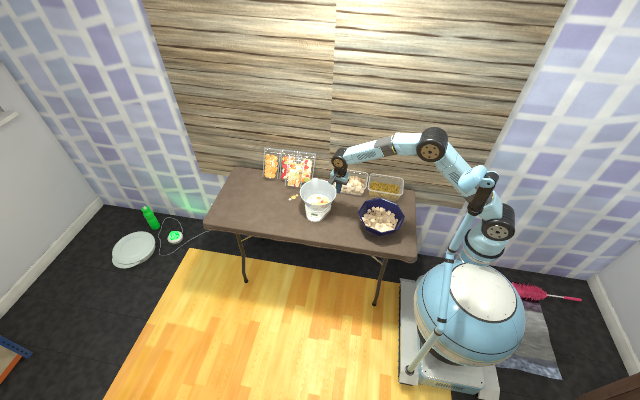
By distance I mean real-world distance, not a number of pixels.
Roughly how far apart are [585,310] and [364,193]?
1802 millimetres

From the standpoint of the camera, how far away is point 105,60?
1775 millimetres

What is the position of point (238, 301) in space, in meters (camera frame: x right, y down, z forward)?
(-0.574, 0.715, 2.211)

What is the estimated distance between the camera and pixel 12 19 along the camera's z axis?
5.575 feet

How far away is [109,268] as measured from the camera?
2.38 meters

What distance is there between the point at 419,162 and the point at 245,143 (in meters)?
1.08

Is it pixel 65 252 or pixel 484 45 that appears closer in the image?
pixel 484 45

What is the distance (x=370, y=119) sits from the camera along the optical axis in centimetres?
171.6

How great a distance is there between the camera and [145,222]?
8.828 ft

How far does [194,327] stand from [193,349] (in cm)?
14.2

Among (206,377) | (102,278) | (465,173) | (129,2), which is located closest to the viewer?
(465,173)

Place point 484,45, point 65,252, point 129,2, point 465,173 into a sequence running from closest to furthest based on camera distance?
point 465,173, point 484,45, point 129,2, point 65,252

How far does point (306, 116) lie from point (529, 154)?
1.24 m

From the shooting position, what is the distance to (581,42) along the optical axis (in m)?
1.30

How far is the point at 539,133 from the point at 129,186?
286.6 centimetres

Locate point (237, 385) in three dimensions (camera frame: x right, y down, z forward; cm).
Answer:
(-48.6, 109.4, 185.1)

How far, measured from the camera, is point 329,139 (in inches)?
73.21

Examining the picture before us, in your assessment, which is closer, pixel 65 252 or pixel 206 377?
pixel 206 377

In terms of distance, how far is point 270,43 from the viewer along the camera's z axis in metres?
1.52

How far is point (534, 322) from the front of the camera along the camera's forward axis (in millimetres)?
2134

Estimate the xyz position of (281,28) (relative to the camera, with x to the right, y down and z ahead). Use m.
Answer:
(-0.179, -0.799, 1.463)

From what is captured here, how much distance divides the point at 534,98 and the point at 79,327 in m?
2.98

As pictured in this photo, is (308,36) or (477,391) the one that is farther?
(477,391)
